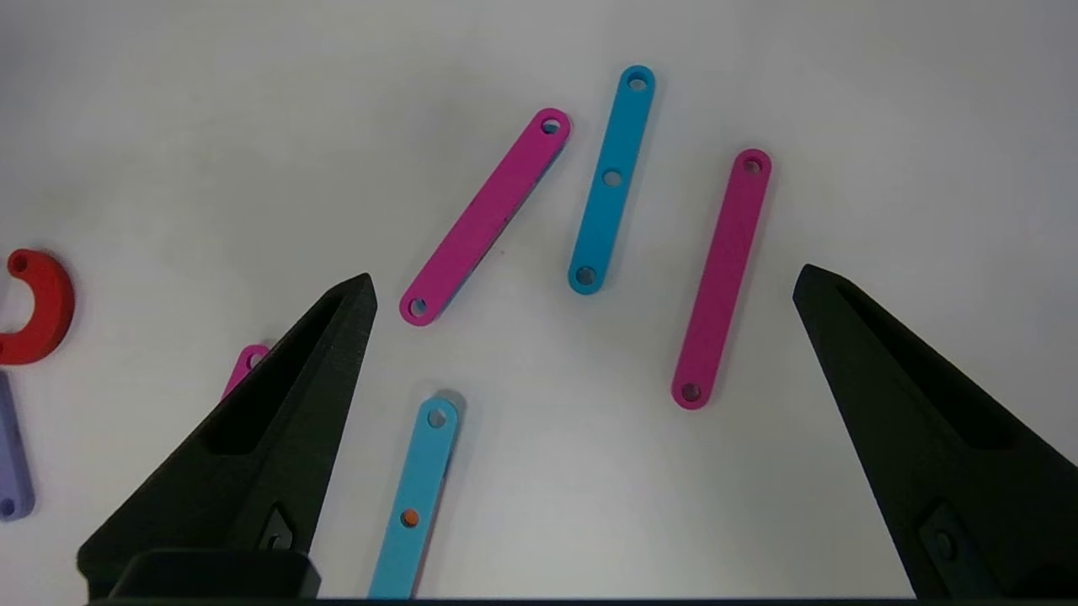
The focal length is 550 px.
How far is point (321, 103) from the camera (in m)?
0.305
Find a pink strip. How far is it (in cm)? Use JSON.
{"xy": [750, 173], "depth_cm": 26.8}
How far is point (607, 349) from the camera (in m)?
0.270
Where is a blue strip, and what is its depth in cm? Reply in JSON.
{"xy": [619, 152], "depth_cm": 27.1}
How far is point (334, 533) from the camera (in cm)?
28.0
